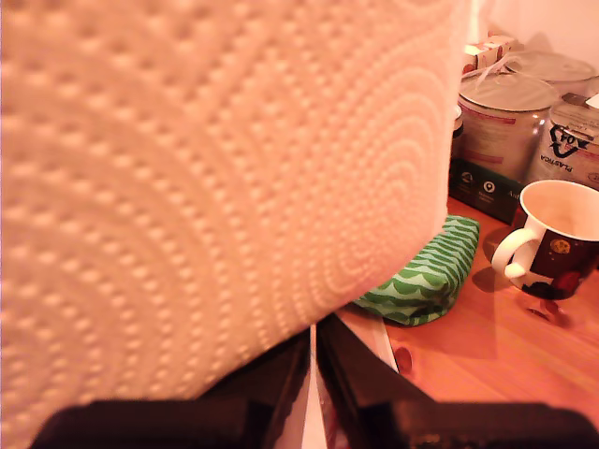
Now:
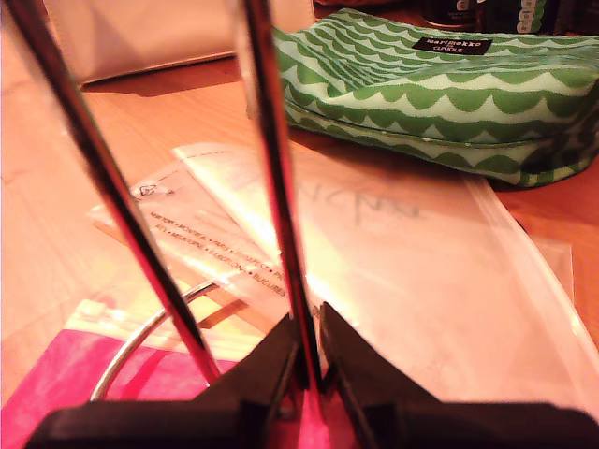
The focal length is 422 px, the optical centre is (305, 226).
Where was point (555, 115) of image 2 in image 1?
[424, 297]
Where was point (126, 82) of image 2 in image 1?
hidden
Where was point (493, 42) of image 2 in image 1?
hidden
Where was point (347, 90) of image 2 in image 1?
hidden
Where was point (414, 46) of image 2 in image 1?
hidden
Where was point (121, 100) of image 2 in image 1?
hidden
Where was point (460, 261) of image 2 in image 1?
hidden
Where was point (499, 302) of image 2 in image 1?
hidden
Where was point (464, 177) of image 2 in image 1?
[379, 315]
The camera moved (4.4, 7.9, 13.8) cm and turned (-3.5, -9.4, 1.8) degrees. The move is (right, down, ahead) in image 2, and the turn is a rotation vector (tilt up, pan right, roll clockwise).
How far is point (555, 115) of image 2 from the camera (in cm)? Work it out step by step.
In image 1: (424, 297)
Lens distortion: small
Without the rotation = (424, 297) rotated by (3.5, 9.4, -1.8) degrees = (504, 269)
Parallax in y = 269 - 115 = 154 px
Pixels from centre = 269 - 226 = 43 px
Depth = (focal length * move down - pixels from centre * move ahead) / parallax = (422 * 7.9 - 43 * 13.8) / 154 = (3333.8 - 593.4) / 154 = 2740.4 / 154 = 17.8 cm
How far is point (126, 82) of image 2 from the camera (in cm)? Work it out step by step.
In image 1: hidden, so can't triangulate
Depth by eye: about 38.1 cm
